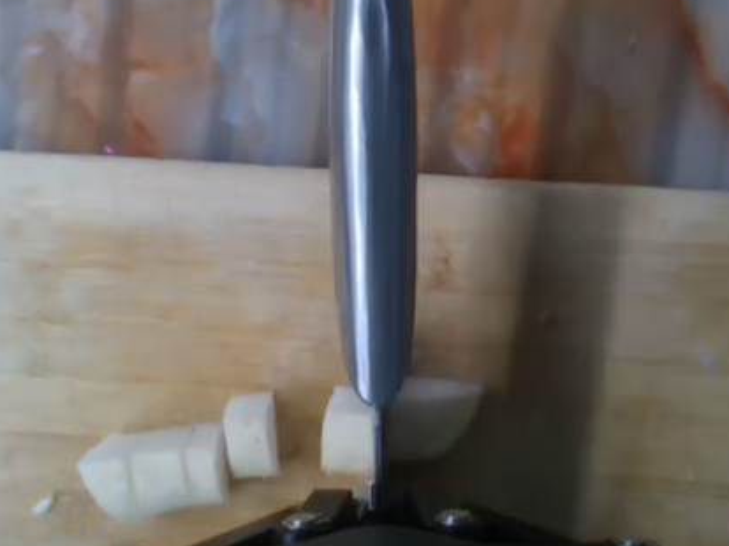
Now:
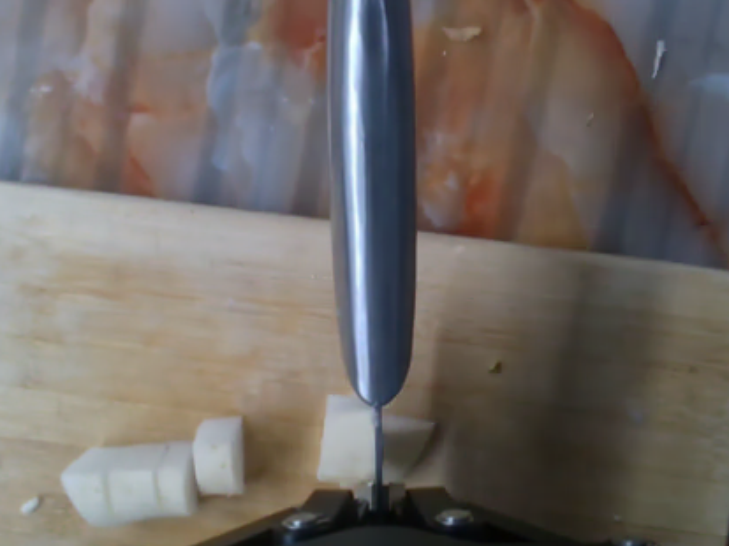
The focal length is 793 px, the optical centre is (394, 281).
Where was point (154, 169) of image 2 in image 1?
[158, 130]
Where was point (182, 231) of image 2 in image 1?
[194, 192]
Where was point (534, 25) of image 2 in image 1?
out of view
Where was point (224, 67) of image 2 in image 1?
[229, 14]
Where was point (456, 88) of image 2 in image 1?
[483, 20]
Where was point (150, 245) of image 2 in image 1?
[160, 209]
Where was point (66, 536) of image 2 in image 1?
[85, 536]
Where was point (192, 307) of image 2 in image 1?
[210, 274]
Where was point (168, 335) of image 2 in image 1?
[185, 307]
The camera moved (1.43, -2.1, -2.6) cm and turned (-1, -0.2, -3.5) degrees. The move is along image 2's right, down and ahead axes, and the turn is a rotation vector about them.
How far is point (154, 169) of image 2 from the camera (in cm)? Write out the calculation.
Same point in image 1: (158, 130)
Lens distortion: small
Without the rotation = (158, 130) rotated by (1, 0.2, 3.5) degrees = (170, 102)
Shift in y = 102 - 169 = -67 px
Pixels from centre = 102 - 281 = -179 px
Depth = (focal length · move down - pixels from centre · move ahead) / shift = (793 · (-2.1) - (-179) · (-2.6)) / (-67) = (-1665.3 - 465.4) / (-67) = -2130.7 / (-67) = 31.8 cm
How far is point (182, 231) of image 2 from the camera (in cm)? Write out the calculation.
Same point in image 1: (194, 192)
Lens distortion: small
Without the rotation = (194, 192) rotated by (1, 0.2, 3.5) degrees = (203, 166)
Shift in y = 166 - 231 = -65 px
Pixels from centre = 166 - 281 = -115 px
Depth = (focal length · move down - pixels from centre · move ahead) / shift = (793 · (-2.1) - (-115) · (-2.6)) / (-65) = (-1665.3 - 299) / (-65) = -1964.3 / (-65) = 30.2 cm
